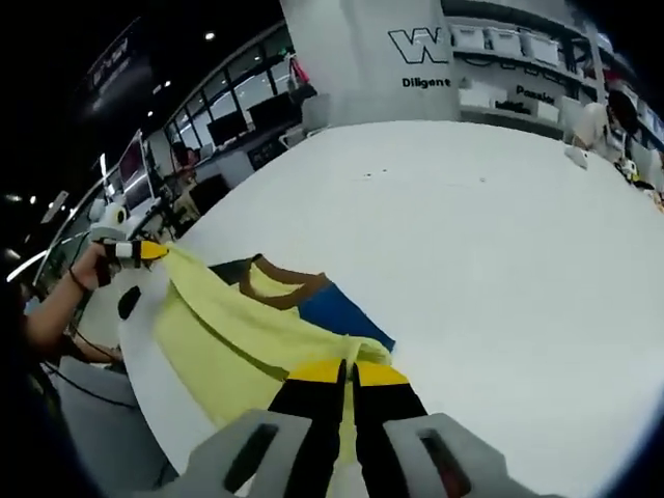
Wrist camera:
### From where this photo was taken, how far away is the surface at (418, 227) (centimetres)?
24.9 centimetres

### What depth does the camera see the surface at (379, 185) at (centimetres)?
32.5 centimetres

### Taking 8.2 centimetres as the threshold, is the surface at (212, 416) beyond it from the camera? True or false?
True

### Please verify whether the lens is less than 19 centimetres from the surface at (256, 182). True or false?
False

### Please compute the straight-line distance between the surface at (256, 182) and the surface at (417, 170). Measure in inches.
12.6 inches

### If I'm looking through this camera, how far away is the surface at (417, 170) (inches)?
13.6 inches

